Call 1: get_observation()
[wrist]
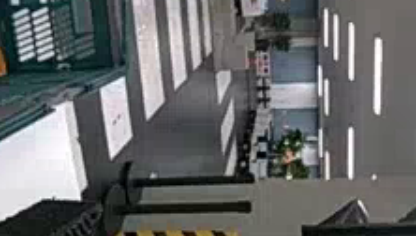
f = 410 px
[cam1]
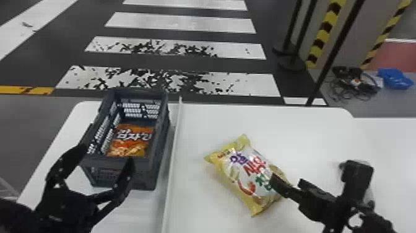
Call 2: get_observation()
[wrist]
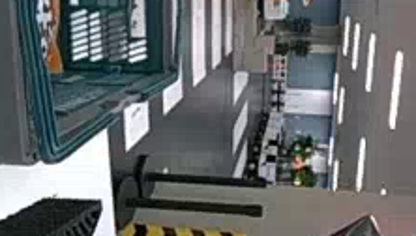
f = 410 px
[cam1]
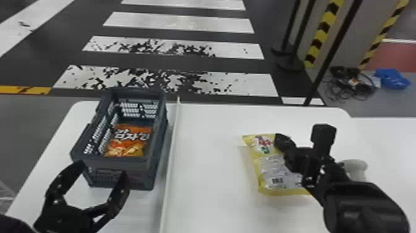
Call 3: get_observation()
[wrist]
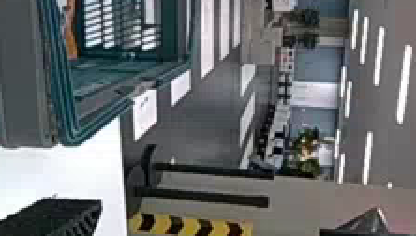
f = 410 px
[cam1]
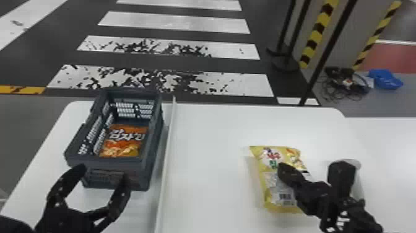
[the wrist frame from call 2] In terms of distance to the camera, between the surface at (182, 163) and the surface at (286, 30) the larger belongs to the surface at (286, 30).
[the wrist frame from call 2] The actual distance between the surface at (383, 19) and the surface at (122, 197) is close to 6.4 m.
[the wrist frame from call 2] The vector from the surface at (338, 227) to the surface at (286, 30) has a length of 9.5 m.
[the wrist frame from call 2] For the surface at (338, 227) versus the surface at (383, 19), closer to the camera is the surface at (338, 227).
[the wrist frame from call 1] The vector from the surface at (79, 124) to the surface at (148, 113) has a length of 1.2 m.
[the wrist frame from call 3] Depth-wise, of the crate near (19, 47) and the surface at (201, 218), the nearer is the crate near (19, 47).
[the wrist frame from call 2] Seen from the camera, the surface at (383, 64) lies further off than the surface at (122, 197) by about 4.4 m.
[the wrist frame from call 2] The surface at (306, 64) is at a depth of 11.6 m.
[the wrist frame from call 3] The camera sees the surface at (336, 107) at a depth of 11.3 m.
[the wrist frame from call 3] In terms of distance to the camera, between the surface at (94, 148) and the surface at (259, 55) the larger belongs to the surface at (259, 55).
